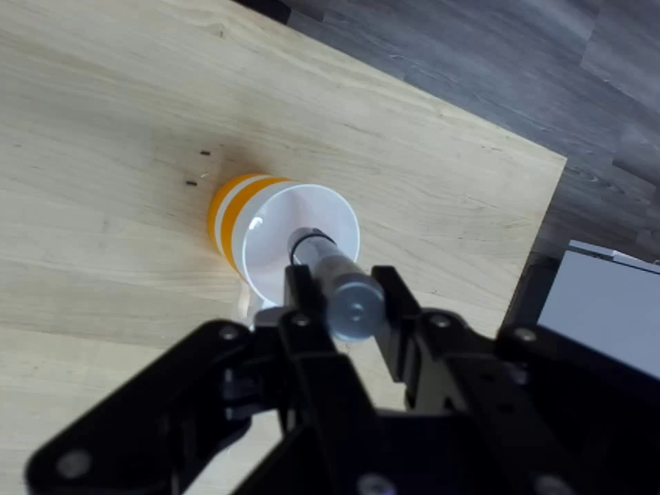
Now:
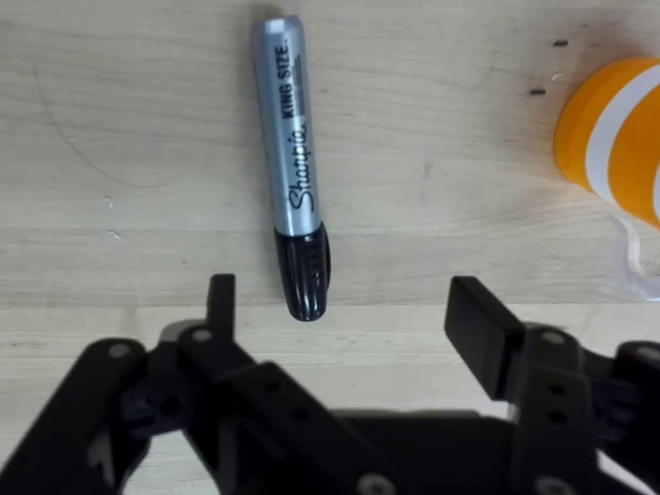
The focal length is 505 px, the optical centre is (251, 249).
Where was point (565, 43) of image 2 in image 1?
[208, 153]
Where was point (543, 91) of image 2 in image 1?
[195, 183]
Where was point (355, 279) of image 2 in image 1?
[40, 307]
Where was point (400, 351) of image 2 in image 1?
[82, 383]
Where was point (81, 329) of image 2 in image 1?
out of view
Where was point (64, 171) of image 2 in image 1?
out of view
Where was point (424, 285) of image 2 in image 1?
[105, 323]
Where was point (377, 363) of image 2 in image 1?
[59, 393]
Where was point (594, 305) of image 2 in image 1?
hidden
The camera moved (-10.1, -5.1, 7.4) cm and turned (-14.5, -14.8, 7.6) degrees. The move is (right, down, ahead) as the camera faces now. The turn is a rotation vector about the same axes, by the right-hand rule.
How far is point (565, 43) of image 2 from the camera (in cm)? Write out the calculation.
In image 1: (208, 153)
Lens distortion: small
With the camera's turn undone = (208, 153) rotated by (14.5, 14.8, -7.6) degrees = (319, 7)
Shift in x = 319 − 565 = -246 px
Pixels from centre = 319 − 251 = 68 px
Depth = (focal length × move right − pixels from centre × move ahead) ÷ shift = (505 × (-10.1) − 68 × 7.4) ÷ (-246) = (-5100.5 − 503.2) ÷ (-246) = -5603.7 ÷ (-246) = 22.8 cm
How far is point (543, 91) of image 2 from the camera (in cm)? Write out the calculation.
In image 1: (195, 183)
Lens distortion: small
With the camera's turn undone = (195, 183) rotated by (14.5, 14.8, -7.6) degrees = (309, 45)
Shift in x = 309 − 543 = -234 px
Pixels from centre = 309 − 251 = 58 px
Depth = (focal length × move right − pixels from centre × move ahead) ÷ shift = (505 × (-10.1) − 58 × 7.4) ÷ (-234) = (-5100.5 − 429.2) ÷ (-234) = -5529.7 ÷ (-234) = 23.6 cm
